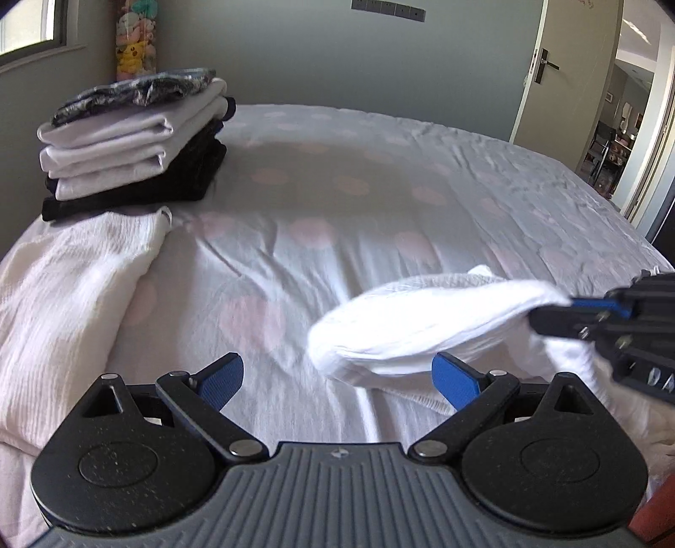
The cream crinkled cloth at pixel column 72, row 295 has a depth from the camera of 25.1 cm.
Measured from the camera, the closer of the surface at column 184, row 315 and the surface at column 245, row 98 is the surface at column 184, row 315.
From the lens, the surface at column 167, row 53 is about 132.1 cm away.
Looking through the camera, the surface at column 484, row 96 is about 158.7 cm away.
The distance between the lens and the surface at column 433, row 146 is 83.6 cm.
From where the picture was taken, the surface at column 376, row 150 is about 71.5 cm away.
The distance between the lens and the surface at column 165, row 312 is 30.2 cm.
